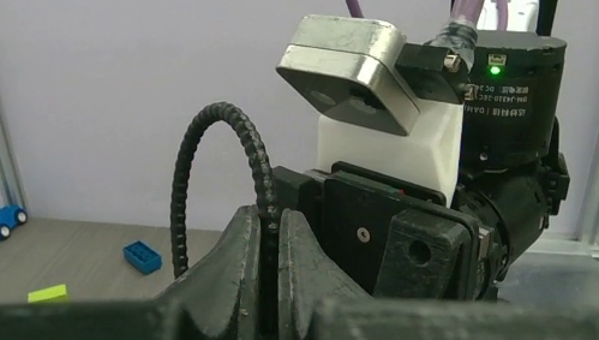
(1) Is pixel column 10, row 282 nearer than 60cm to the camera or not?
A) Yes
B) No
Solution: B
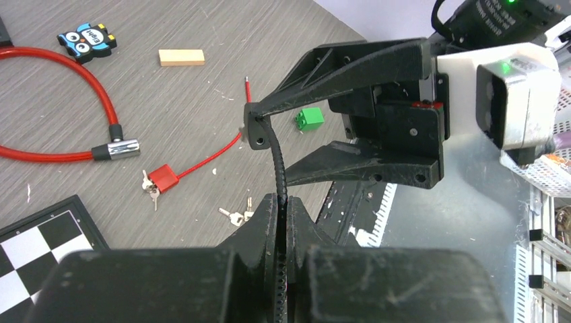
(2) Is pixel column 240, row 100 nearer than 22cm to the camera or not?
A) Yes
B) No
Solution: B
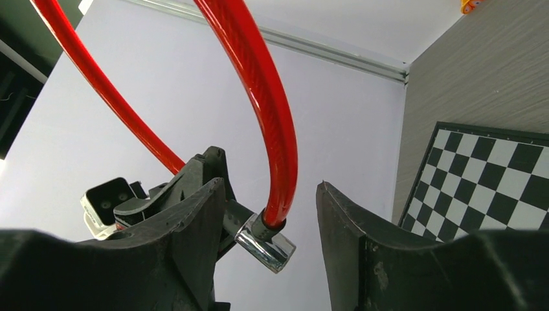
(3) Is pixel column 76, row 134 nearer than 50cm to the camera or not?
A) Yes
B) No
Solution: B
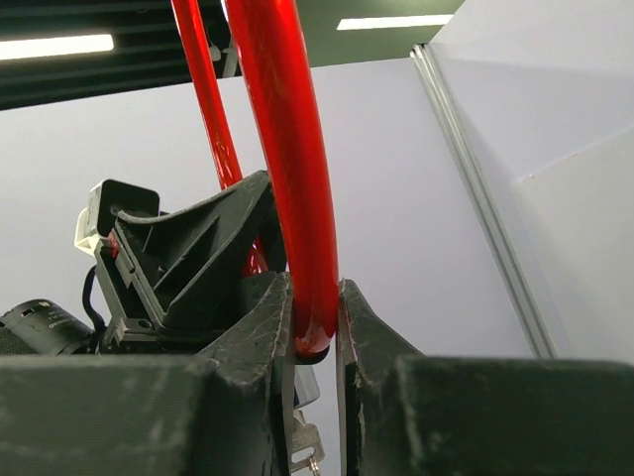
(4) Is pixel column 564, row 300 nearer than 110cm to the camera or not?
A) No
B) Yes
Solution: B
